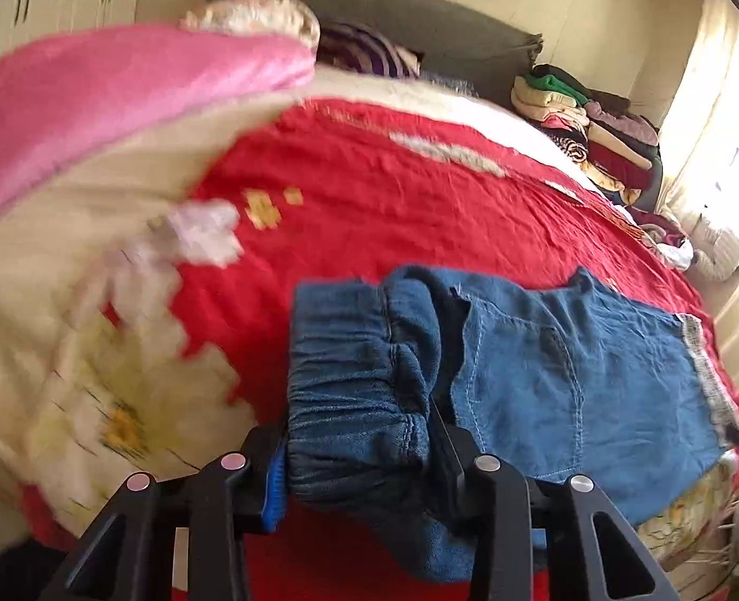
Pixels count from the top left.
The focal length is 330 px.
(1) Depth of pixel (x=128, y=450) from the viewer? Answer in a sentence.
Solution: From the viewpoint of this photo, pixel (x=128, y=450) is 4.1 in away.
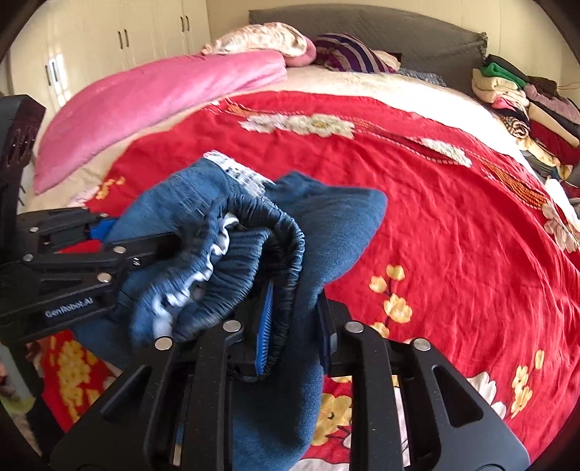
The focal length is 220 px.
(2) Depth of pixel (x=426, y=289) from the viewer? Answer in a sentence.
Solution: From the viewpoint of this photo, pixel (x=426, y=289) is 5.8 in away.
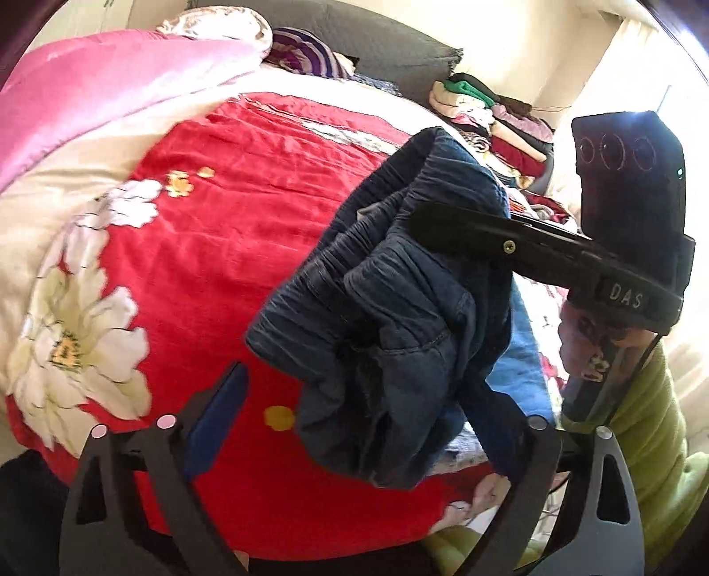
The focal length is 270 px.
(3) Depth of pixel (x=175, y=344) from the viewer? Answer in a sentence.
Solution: From the viewpoint of this photo, pixel (x=175, y=344) is 5.5 in away.
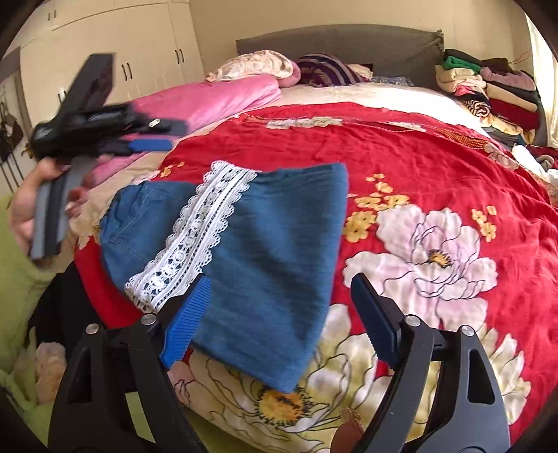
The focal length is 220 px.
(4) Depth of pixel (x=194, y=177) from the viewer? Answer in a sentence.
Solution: From the viewpoint of this photo, pixel (x=194, y=177) is 14.2 in away.
